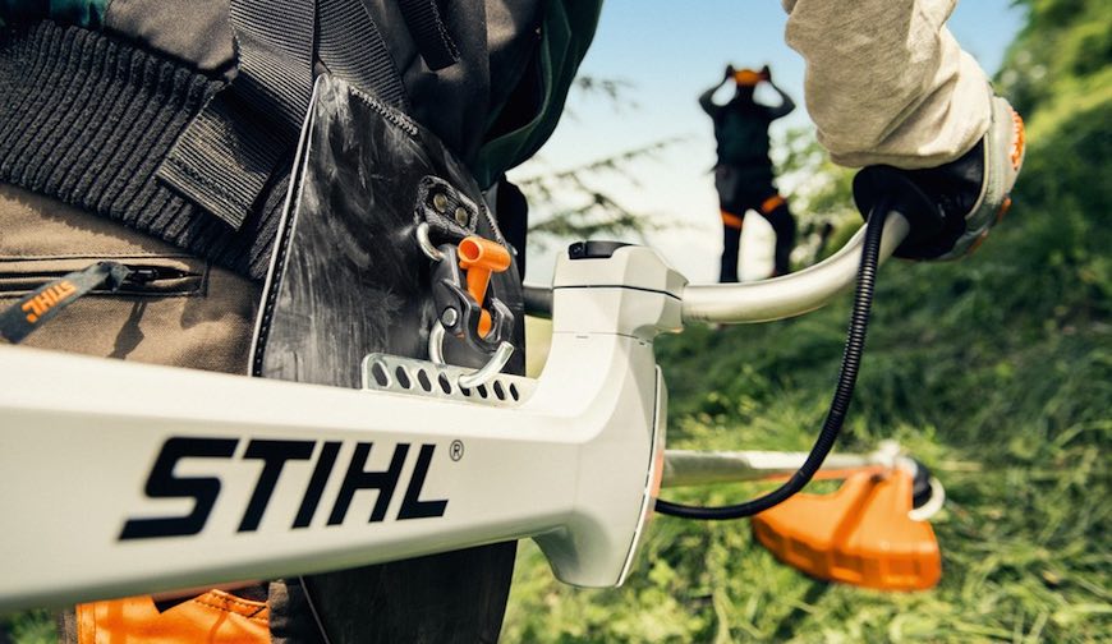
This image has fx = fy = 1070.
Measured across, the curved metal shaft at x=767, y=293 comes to 3.0cm.
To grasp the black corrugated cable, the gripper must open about 1.2cm.
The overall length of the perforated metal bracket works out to 9.9cm.
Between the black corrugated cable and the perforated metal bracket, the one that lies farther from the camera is the black corrugated cable.
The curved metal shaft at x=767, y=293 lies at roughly 81.7cm from the camera.
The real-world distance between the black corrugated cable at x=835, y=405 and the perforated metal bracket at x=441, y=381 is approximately 33.4cm.
